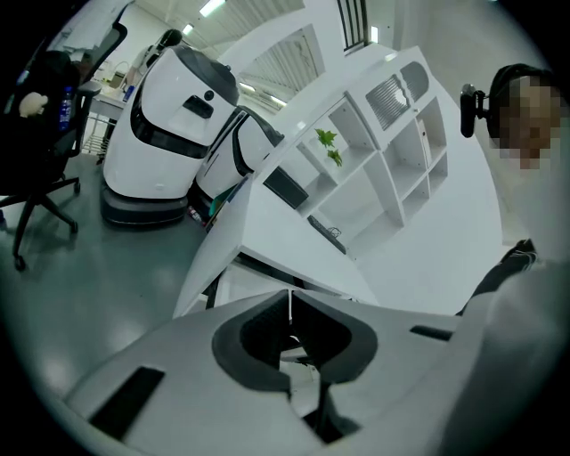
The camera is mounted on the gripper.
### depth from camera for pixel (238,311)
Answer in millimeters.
It's roughly 70 mm from the lens.

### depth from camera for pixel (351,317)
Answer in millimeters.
It's roughly 60 mm from the lens.

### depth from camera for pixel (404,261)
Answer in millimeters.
It's roughly 798 mm from the lens.

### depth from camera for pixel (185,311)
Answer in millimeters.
It's roughly 337 mm from the lens.

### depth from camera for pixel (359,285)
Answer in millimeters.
It's roughly 648 mm from the lens.

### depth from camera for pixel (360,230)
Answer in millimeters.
It's roughly 1084 mm from the lens.

